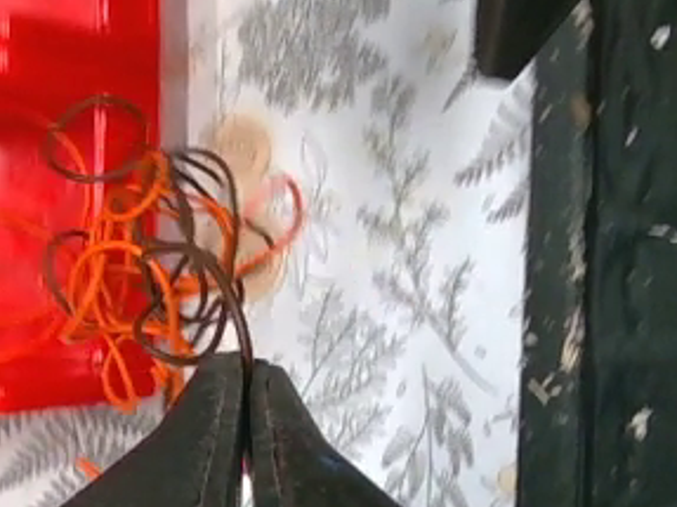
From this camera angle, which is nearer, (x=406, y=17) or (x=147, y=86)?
(x=147, y=86)

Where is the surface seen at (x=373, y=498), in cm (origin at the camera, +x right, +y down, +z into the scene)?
(0.3, 2.4, 9.1)

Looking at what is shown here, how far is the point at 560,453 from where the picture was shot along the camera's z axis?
374 millimetres

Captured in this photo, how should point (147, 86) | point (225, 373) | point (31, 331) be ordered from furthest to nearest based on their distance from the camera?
point (31, 331) > point (147, 86) > point (225, 373)

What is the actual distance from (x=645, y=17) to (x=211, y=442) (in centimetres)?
32.3

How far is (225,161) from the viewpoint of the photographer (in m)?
0.370

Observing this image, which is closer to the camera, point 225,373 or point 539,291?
point 225,373

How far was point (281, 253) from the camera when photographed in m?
0.368

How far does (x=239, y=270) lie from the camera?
1.207ft

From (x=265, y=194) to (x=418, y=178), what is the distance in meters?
0.061

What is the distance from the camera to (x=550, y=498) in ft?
1.223

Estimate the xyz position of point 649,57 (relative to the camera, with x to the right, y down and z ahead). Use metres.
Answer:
(0.121, -0.076, 0.374)

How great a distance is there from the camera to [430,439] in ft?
1.195

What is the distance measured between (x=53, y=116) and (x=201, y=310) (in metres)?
0.092

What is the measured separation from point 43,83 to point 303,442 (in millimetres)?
235

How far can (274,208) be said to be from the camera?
369 mm

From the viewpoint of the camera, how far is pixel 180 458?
0.326 ft

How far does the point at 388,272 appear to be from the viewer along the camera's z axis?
14.45 inches

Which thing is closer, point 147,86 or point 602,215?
point 147,86

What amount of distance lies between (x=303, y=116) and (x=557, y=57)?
10.5 centimetres

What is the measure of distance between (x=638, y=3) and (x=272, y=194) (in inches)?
6.37

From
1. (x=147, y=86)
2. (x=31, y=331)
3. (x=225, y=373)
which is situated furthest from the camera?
(x=31, y=331)

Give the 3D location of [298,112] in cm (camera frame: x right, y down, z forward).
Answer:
(-1.7, -5.6, 37.0)
